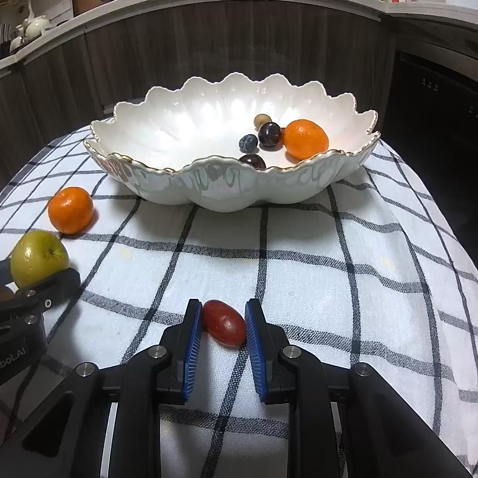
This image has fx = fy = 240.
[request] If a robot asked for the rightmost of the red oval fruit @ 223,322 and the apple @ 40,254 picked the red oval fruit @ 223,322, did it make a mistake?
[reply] no
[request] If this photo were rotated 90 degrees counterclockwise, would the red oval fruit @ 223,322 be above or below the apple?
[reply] above
